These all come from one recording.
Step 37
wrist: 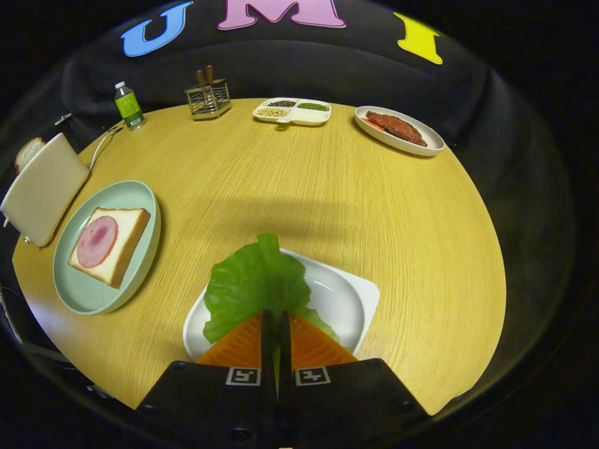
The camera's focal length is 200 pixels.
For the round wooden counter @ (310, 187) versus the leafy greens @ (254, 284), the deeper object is the round wooden counter.
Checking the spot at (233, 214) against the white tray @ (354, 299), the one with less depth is the white tray @ (354, 299).
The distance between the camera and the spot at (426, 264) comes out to 7.6 inches.
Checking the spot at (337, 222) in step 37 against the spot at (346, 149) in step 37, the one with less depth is the spot at (337, 222) in step 37.
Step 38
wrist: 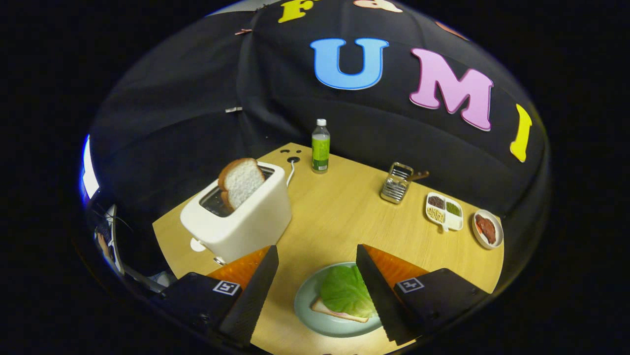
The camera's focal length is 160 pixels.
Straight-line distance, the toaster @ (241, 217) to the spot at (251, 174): 3.3 inches.
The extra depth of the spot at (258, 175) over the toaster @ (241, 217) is 2.3 inches.
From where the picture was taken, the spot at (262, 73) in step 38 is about 25.1 inches away.
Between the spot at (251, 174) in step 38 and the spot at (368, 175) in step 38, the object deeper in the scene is the spot at (368, 175) in step 38.
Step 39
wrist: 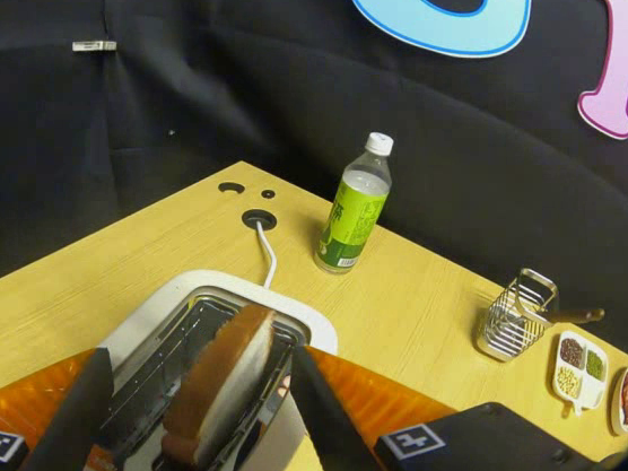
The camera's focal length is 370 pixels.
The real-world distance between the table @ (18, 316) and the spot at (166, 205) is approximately 12.3 inches.
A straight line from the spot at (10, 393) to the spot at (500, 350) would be 20.4 inches long.
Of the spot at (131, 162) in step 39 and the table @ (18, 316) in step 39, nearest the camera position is the table @ (18, 316) in step 39.
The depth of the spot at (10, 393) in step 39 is 3.1 inches.
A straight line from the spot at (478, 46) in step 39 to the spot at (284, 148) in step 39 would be 16.9 inches long.
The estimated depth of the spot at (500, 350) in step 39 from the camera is 17.2 inches.
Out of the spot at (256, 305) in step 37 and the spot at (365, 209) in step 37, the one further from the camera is the spot at (365, 209) in step 37.
